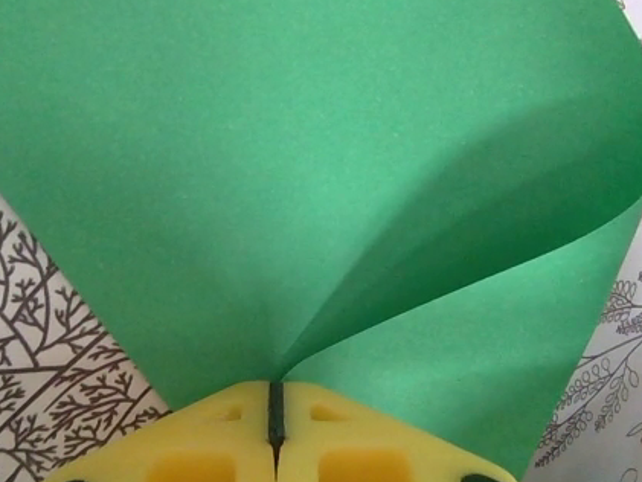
Between the point at (241, 328) and the point at (305, 464), the nearer to the camera turns out to be the point at (305, 464).
The estimated distance from the point at (305, 464) to the point at (459, 104) is 6.7 cm.
The depth of the point at (420, 212) is 10.6 cm.
Seen from the camera, of the point at (359, 48) and the point at (269, 469) the further one is the point at (359, 48).
The point at (459, 104) has a depth from the camera of 10.5 cm.
Measured from the camera, the point at (86, 264) is 7.9 cm away.
The point at (359, 48) and the point at (86, 264) sit about 5.3 cm from each other.
